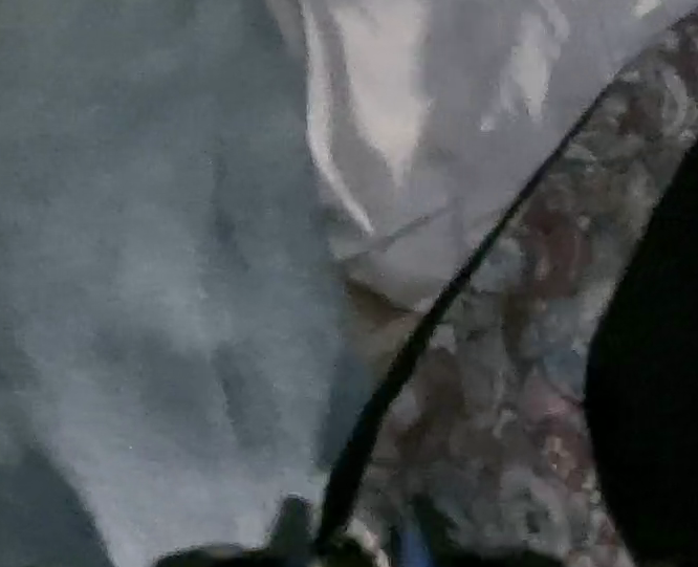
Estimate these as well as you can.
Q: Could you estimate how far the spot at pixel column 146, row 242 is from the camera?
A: approx. 0.188 meters
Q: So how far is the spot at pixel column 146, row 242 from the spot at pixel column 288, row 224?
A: approx. 0.042 meters
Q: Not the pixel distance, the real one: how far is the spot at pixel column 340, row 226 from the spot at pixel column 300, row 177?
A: approx. 0.019 meters
